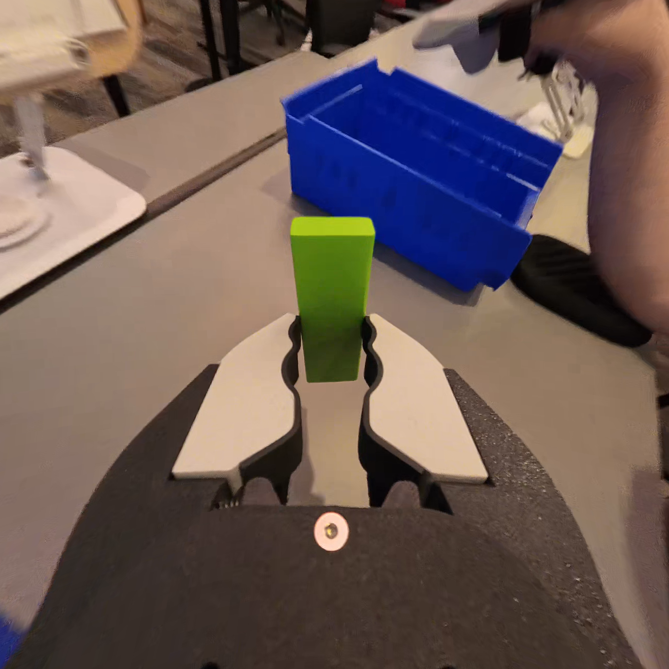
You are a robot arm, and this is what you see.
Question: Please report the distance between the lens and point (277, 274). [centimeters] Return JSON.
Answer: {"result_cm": 30.8}

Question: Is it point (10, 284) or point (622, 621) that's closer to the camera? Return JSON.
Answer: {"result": "point (622, 621)"}

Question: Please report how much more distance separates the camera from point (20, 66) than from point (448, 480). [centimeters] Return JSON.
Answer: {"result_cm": 11.2}

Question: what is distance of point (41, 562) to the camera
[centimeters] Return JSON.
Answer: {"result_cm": 17.1}

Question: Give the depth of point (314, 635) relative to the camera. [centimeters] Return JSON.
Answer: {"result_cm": 3.9}

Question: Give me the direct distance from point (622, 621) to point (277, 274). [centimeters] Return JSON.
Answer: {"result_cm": 40.2}

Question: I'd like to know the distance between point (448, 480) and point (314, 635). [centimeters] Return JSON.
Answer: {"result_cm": 3.8}

